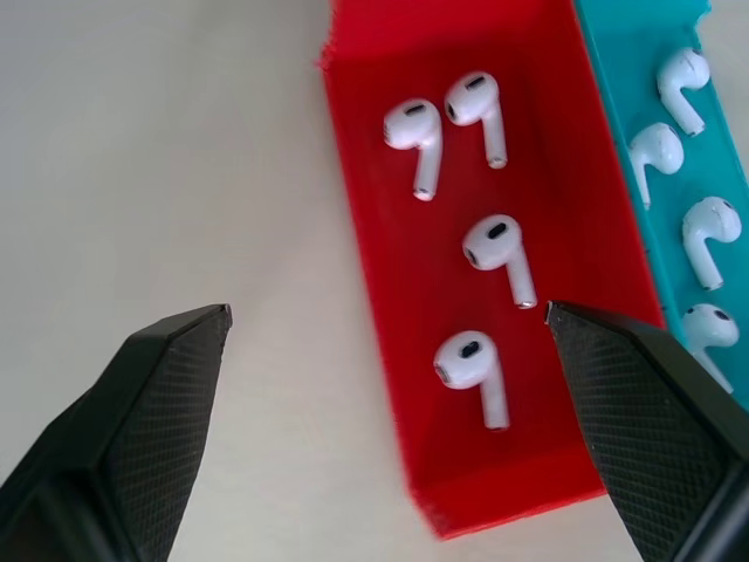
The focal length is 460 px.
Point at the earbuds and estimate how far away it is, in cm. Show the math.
Pixel: (499, 245)
Edge pixels: (476, 269), (526, 258)
Span in the image = sqrt((526 - 476)^2 + (269 - 258)^2) = 51 px
Physical span ≈ 2.0 cm
Distance from the camera = focal length * physical span / span in the image = 460 * 2.0 / 51 = 18.0 cm
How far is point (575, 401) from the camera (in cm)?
9.1
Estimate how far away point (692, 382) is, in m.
0.064
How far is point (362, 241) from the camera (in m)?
0.173
